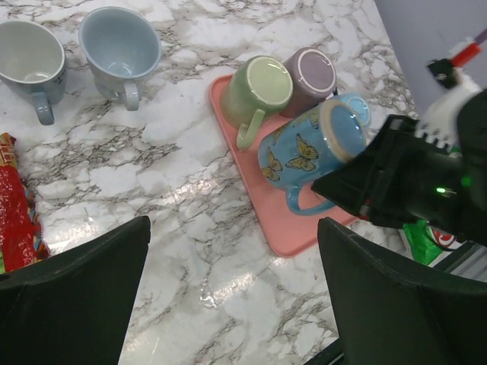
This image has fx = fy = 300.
Going left to right through the image, is the red snack packet at (23, 246) the first of the red snack packet at (23, 246) and the blue butterfly mug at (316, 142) you would count?
Answer:
yes
Cropping away the lower part of the picture bit by bit, which of the blue butterfly mug or the red snack packet at (23, 246) is the last to remain?
Answer:
the blue butterfly mug
Does the red snack packet at (23, 246) sit sideways between the blue butterfly mug and the image's right edge?
Answer:
no
Once the picture is rotated 180 degrees, which would have the smaller top-origin y pixel value, the red snack packet at (23, 246) or the blue butterfly mug?
Answer:
the red snack packet
